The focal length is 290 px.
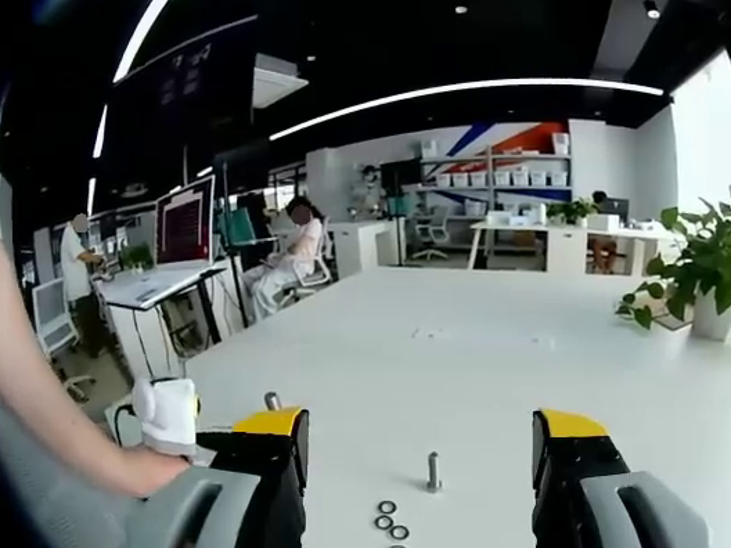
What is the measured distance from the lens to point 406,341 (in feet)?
1.903

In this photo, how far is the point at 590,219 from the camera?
2.320 meters

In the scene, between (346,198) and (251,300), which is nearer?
(251,300)

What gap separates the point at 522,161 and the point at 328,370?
5261 millimetres

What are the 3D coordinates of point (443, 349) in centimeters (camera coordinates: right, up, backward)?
(14.5, -14.2, -52.6)

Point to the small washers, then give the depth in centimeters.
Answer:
(386, 523), 20.1 centimeters

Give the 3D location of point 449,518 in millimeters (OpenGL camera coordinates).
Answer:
(68, -228, -195)

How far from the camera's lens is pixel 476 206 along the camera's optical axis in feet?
16.656

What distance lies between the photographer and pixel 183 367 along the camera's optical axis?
0.544m

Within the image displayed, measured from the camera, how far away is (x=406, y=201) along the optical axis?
14.270 feet

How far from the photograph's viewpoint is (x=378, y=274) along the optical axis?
1.159m

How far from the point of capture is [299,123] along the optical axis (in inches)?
182.97

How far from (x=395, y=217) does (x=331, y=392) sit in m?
3.974

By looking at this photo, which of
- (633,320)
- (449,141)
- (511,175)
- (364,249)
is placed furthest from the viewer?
(449,141)

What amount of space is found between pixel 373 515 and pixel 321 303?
27.16 inches

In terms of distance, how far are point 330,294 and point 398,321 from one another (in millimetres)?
343

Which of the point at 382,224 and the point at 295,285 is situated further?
the point at 382,224

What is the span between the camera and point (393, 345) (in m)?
0.572
